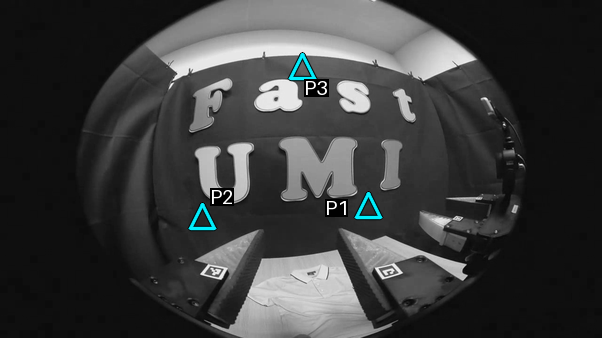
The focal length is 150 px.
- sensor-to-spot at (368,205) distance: 763mm.
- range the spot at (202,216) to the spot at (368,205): 915mm.
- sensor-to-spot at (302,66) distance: 721mm.
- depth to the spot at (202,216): 649mm.
